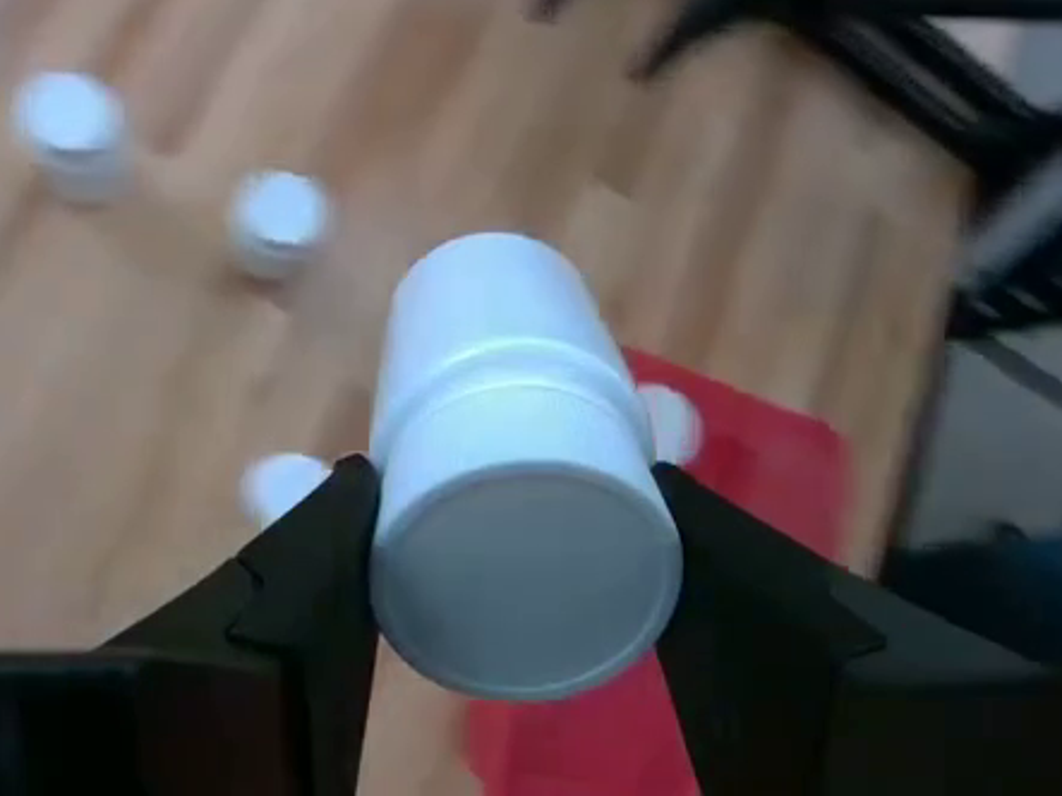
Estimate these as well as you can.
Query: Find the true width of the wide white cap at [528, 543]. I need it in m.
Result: 0.032 m
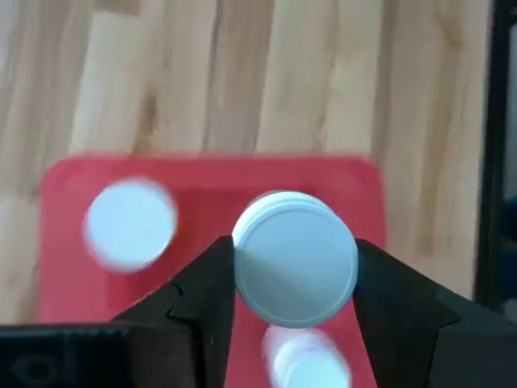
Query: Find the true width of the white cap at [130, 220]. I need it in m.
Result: 0.048 m
